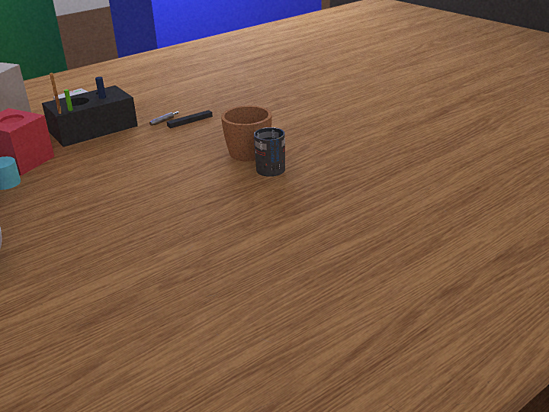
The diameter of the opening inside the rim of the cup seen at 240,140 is 58 mm.
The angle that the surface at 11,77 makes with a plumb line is 0°.
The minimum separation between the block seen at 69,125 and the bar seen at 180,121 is 45 mm.
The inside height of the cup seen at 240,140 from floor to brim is 53 mm.
